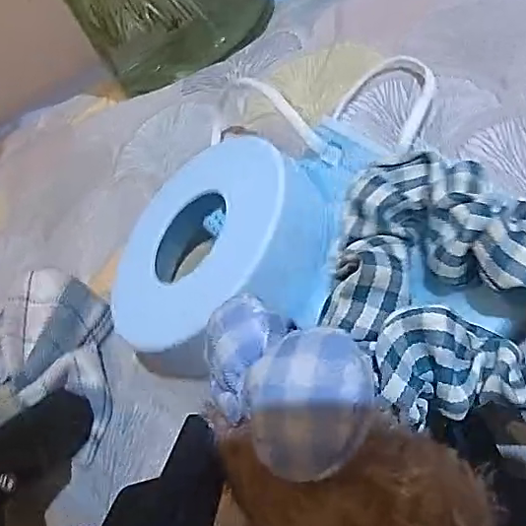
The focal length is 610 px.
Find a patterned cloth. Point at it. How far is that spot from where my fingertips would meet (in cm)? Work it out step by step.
Where the fingertips would meet: pixel (331, 443), depth ≈ 12.9 cm
Patterned cloth: pixel (306, 384), depth ≈ 9.7 cm
Forward = object depth - fingertip depth = 9.7 - 12.9 = -3.2 cm
Right of the fingertips ≈ -0.4 cm
Down from the fingertips ≈ -1.9 cm
Total distance = √(forward² + right² + down²) = √((-3.2)² + (-0.4)² + (-1.9)²) = 3.7 cm
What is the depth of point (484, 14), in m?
0.201
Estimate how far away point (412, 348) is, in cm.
10.7
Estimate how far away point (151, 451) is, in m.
0.157
